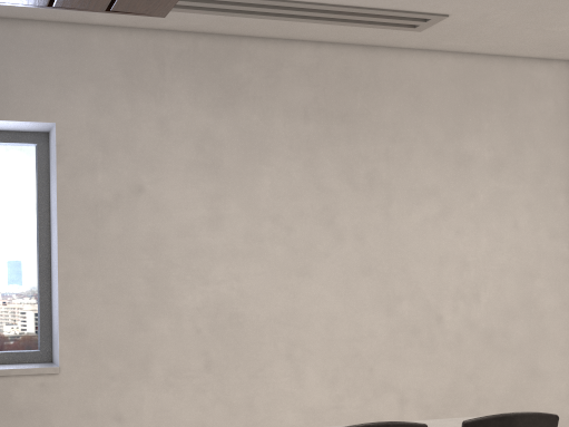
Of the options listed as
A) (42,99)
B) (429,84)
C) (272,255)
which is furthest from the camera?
(429,84)

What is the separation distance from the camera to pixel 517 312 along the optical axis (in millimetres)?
6756

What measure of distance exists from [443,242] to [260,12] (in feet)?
6.55

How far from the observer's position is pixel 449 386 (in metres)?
6.55

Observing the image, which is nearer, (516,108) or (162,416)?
(162,416)

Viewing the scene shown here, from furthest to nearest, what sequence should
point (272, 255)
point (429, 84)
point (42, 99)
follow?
point (429, 84), point (272, 255), point (42, 99)

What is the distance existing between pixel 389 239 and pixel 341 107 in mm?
906

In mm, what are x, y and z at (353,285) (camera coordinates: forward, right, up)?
(6369, 447, -469)

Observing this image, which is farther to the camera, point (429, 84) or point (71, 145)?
point (429, 84)

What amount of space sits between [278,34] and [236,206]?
1096 mm

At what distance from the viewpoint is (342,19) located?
232 inches

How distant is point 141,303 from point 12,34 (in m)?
1.72

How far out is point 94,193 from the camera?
5865mm

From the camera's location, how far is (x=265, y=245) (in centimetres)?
619

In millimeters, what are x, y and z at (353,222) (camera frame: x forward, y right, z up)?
(6398, 447, -59)

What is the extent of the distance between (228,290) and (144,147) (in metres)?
1.00

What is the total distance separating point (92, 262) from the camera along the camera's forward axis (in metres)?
5.83

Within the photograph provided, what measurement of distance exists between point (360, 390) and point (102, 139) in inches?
89.1

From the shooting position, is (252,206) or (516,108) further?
(516,108)

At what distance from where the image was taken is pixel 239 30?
20.1 ft

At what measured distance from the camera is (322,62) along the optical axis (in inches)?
252

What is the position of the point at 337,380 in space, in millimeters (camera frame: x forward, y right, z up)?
(6287, 344, -1074)

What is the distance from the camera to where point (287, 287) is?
622cm
